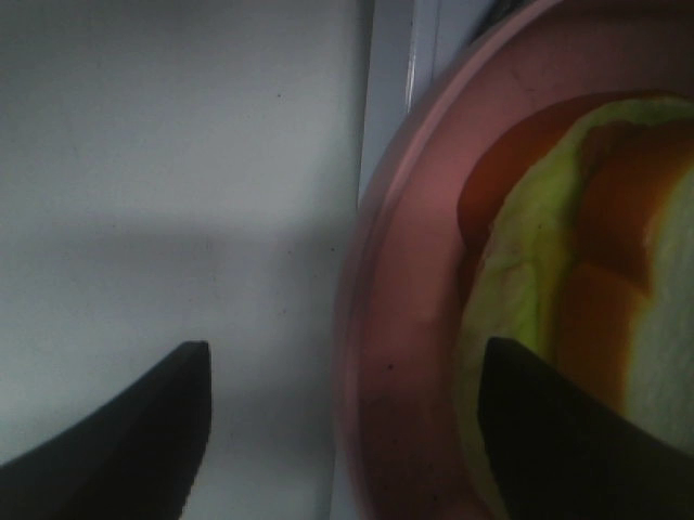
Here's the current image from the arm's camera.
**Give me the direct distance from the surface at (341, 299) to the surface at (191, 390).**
110 millimetres

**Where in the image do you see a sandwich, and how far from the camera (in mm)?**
(575, 272), 163 millimetres

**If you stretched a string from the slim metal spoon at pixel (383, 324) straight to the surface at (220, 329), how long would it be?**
Not visible

